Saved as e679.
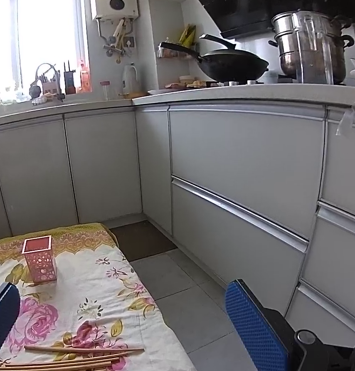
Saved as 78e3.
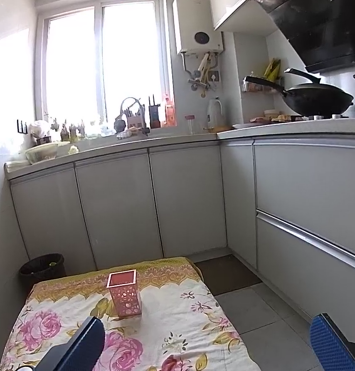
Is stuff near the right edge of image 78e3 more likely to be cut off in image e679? no
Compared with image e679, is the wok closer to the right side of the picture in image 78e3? yes
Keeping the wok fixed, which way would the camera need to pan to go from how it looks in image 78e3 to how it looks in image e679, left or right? right
